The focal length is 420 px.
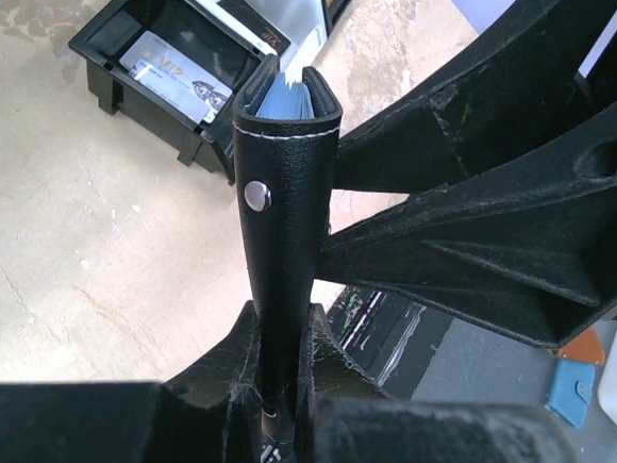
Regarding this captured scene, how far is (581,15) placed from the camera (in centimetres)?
10.8

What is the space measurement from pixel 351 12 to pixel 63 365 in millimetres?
570

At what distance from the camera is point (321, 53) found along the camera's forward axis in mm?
562

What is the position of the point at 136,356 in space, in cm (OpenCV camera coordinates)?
(-16.2, 11.8, 38.8)

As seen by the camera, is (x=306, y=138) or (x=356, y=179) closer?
(x=306, y=138)

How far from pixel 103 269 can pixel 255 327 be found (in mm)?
332

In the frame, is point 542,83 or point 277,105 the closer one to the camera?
point 277,105

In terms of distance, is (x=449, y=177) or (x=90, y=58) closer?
(x=449, y=177)

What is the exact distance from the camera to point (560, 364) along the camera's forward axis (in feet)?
1.973

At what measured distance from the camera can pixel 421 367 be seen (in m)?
0.514

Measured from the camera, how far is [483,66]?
119 millimetres

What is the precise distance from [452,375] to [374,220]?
19.22 inches

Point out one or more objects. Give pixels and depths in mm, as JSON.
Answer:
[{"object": "desk", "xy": [64, 261], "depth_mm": 380}]

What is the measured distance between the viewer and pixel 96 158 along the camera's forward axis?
1.348 ft

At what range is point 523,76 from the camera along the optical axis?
120 mm

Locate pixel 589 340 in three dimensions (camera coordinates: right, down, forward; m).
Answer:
(0.434, 0.167, 0.622)

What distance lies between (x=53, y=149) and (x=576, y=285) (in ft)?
1.432

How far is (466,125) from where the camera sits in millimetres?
132
